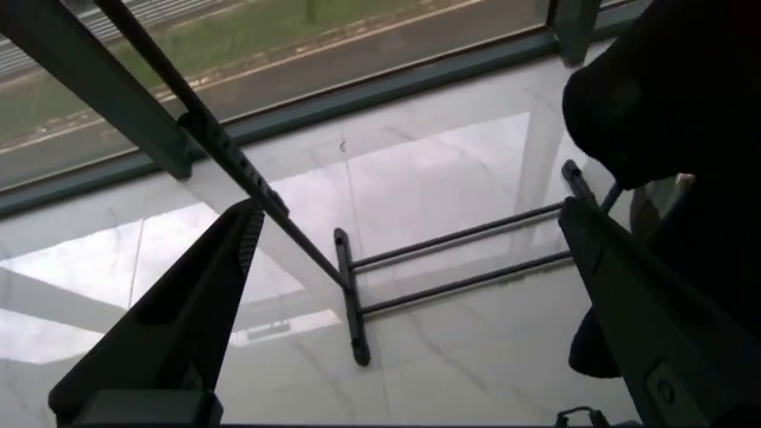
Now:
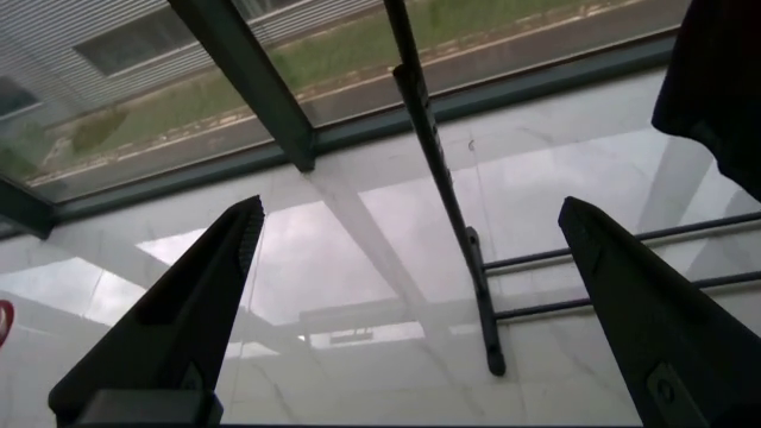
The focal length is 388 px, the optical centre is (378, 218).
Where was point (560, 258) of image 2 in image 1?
[419, 251]
